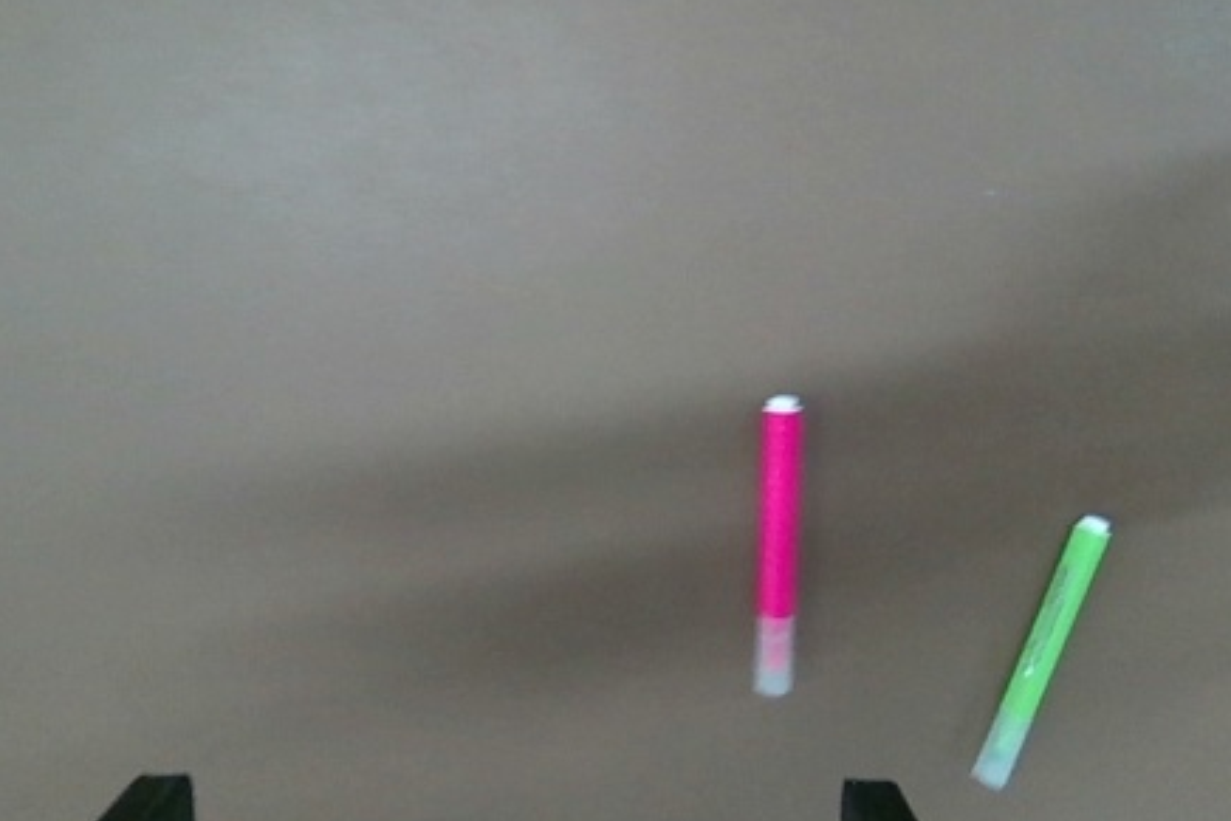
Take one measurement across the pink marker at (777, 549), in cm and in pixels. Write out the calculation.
Physical span ~ 13.6 cm
Edge pixels: (773, 695), (783, 396)
Span in pixels = sqrt((783 - 773)**2 + (695 - 396)**2) = 299 px
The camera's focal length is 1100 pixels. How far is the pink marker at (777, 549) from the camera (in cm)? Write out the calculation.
Depth = focal length * physical span / span in pixels = 1100 * 13.6 / 299 = 50.0 cm
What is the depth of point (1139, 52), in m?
0.48
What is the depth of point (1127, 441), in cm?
49.9
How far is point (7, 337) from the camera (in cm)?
43.5
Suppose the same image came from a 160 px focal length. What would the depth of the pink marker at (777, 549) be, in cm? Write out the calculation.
Depth = focal length * physical span / span in pixels = 160 * 13.6 / 299 = 7.3 cm
